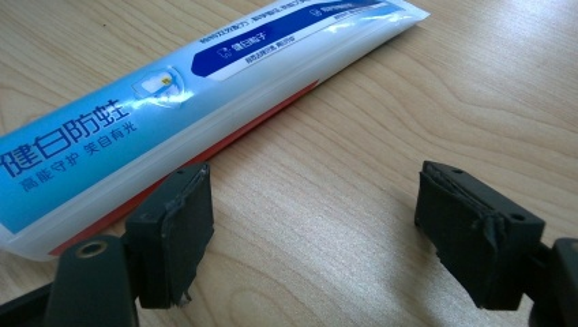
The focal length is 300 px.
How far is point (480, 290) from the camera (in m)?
0.063
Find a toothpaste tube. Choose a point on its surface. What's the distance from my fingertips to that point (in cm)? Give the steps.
Where the fingertips would meet: pixel (311, 180), depth ≈ 11.2 cm
Toothpaste tube: pixel (85, 160), depth ≈ 8.2 cm
Forward = object depth − fingertip depth = 8.2 − 11.2 = -3.0 cm
Right of the fingertips ≈ -6.5 cm
Down from the fingertips ≈ -0.7 cm
Distance = √(forward² + right² + down²) = √((-3.0)² + (-6.5)² + (-0.7)²) = 7.2 cm
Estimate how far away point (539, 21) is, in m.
0.159
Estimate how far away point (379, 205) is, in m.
0.109
